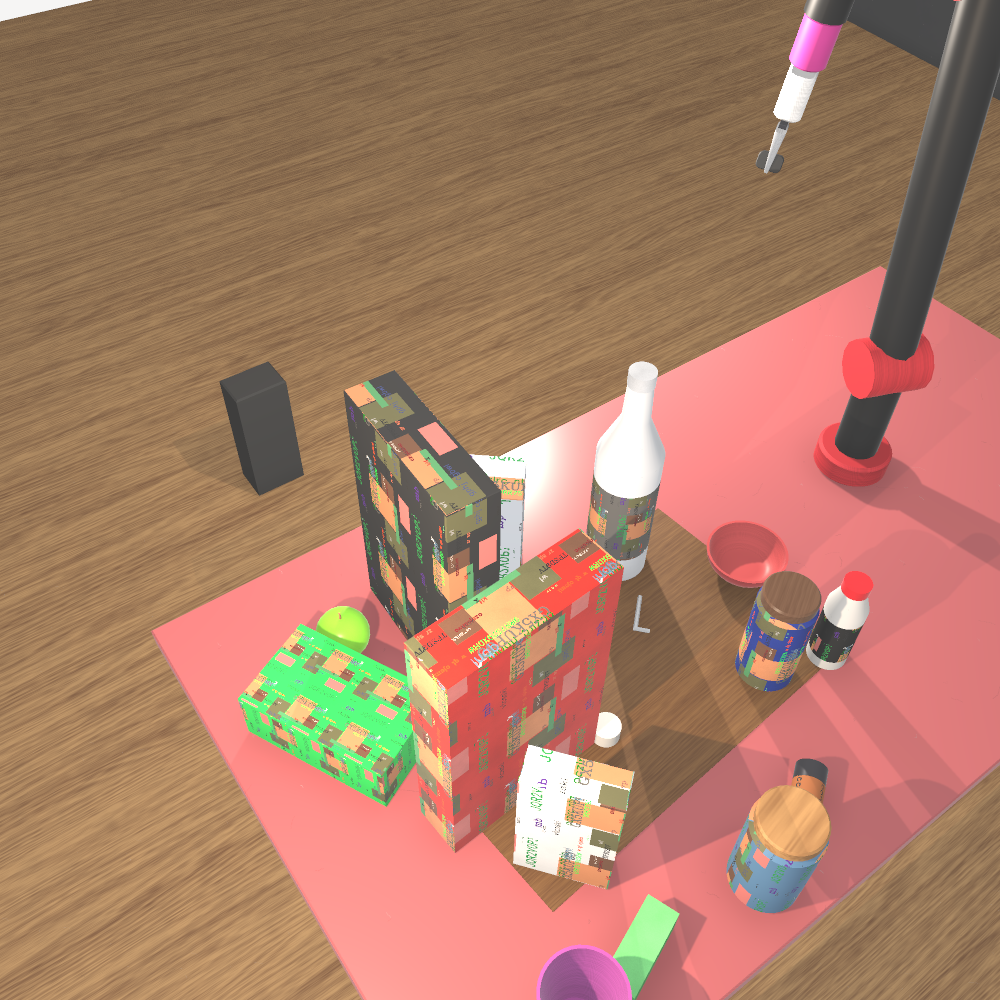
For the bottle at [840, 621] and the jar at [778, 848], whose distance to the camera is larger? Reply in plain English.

The bottle is the more distant one.

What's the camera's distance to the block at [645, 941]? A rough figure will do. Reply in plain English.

Roughly 0.9 metres from the viewpoint.

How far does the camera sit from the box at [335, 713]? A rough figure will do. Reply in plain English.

The box at [335, 713] sits about 1.0 metres away.

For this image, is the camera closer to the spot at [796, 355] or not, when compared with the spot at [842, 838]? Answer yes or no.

no

